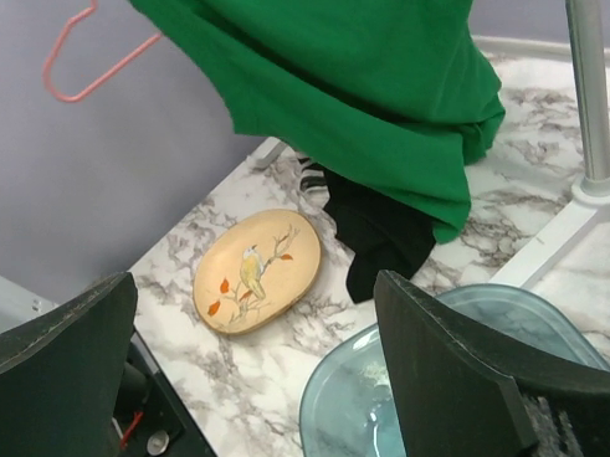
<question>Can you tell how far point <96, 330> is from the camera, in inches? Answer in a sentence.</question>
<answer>The camera is separated from point <96, 330> by 4.4 in.</answer>
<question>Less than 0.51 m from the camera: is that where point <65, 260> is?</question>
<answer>no</answer>
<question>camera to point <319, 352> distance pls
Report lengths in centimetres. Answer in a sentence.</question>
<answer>The camera sees point <319, 352> at a depth of 58.0 cm.</answer>
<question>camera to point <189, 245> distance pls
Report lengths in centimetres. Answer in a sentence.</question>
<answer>In camera coordinates, point <189, 245> has a depth of 81.3 cm.</answer>
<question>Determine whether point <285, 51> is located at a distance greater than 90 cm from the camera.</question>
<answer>no</answer>
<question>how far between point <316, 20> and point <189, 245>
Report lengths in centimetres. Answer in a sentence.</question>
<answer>A string stretched from point <316, 20> to point <189, 245> would measure 50.1 cm.</answer>
